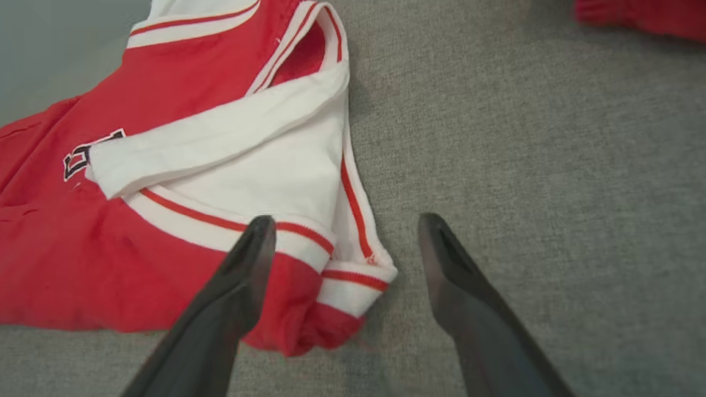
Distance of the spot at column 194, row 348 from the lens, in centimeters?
6.3cm
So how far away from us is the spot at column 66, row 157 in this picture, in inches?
9.2in
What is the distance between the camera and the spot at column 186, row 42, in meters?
0.220m
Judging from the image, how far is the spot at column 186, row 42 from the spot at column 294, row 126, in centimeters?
12.3cm
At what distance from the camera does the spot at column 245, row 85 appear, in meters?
0.191m
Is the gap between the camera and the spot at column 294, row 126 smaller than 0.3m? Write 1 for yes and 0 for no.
1
